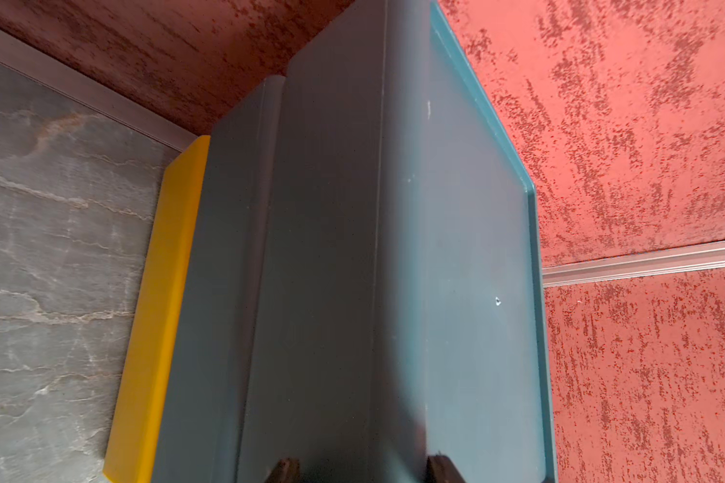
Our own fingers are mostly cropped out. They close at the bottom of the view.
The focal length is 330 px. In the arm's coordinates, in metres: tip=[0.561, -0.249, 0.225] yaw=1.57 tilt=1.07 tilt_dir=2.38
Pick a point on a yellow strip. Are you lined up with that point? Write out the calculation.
Yellow strip: pixel (126, 468)
Spot straight below the gripper: (363, 472)
Offset right in the image ≈ -0.012 m
Offset up in the image ≈ -0.023 m
Image right, in the arm's axes = (cos(yaw), sin(yaw)) = (cos(1.57), sin(1.57)) = (0.001, 1.000)
Image up, in the arm's axes = (-sin(yaw), cos(yaw)) = (-1.000, 0.001)
Move = offset right × image right + offset up × image up = -0.012 × (0.001, 1.000) + (-0.023) × (-1.000, 0.001) = (0.023, -0.012) m
New position = tip + move = (0.561, -0.249) + (0.023, -0.012) = (0.584, -0.261) m
Distance to move = √(0.023² + (-0.012)²) = 0.026 m
Lined up (within 0.02 m)? 0.026 ≥ 0.02, so no
